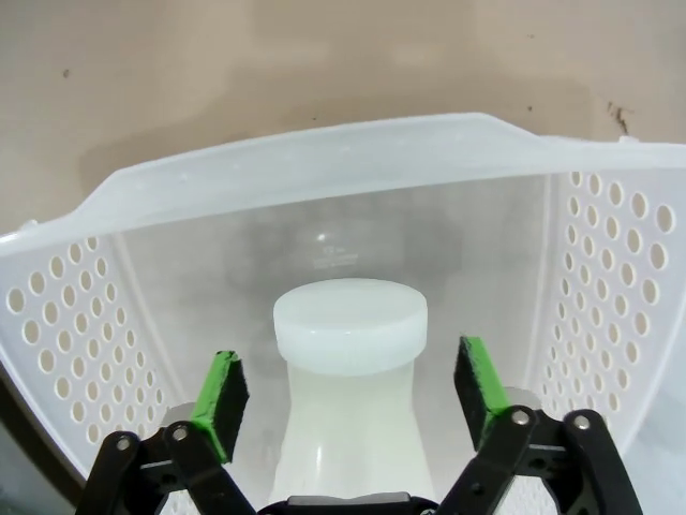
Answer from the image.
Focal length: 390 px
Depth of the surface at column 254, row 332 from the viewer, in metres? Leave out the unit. 0.168
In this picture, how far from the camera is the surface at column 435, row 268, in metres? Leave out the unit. 0.158
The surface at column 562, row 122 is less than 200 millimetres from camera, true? yes
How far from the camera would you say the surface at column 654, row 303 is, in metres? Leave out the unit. 0.092
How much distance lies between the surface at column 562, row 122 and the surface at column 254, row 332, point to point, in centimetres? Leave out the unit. 15.9
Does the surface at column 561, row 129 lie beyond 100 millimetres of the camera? yes
